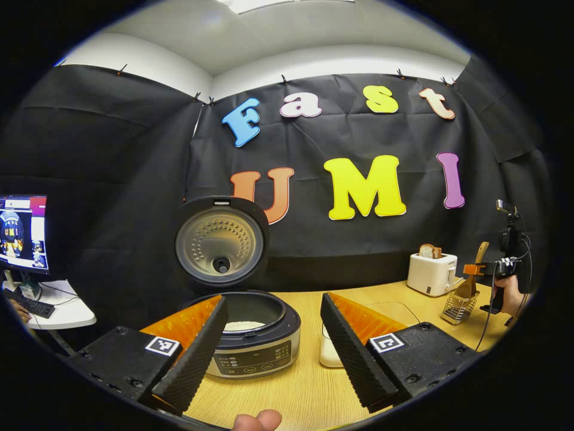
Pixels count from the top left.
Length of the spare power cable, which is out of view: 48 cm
Query: Which object has the greater depth, point column 356, row 339 or the cooker at column 252, row 335?
Result: The cooker at column 252, row 335.
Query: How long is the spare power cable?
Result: 48 cm
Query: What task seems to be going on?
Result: A gripper seems to be being used to operate an open rice cooker.
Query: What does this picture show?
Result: A fisheye view of a gripper over a wooden table with an open rice cooker and a toaster, in front of black curtains with colourful letters spelling "Fast UMI".
Query: How far does the camera sit from point column 239, row 82 (cm)?
Result: 125.9 centimeters.
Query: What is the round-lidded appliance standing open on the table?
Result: A rice cooker
